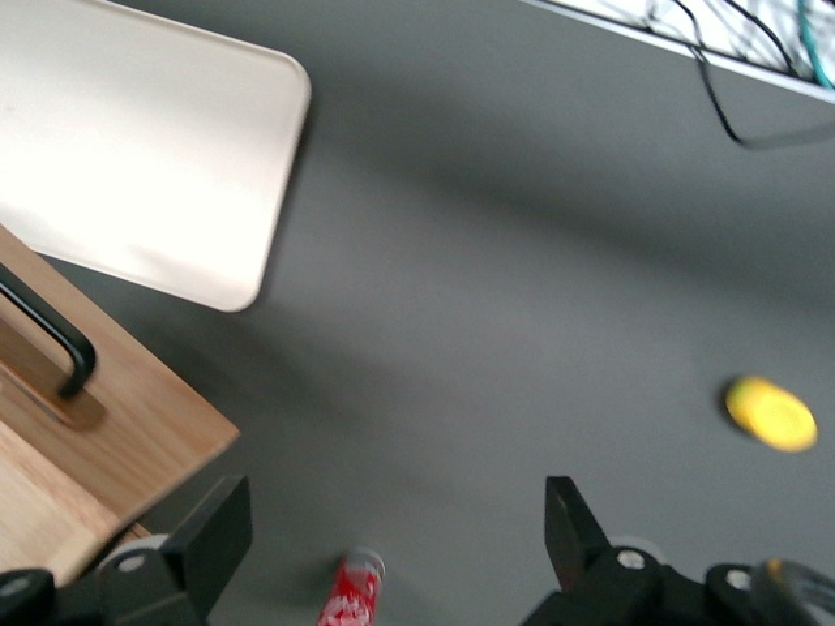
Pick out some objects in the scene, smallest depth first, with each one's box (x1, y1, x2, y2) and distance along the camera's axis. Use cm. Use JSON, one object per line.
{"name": "yellow lemon", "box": [725, 377, 818, 453], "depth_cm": 47.9}
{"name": "red soda can", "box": [317, 548, 385, 626], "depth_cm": 49.0}
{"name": "white tray", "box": [0, 0, 311, 310], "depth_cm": 52.4}

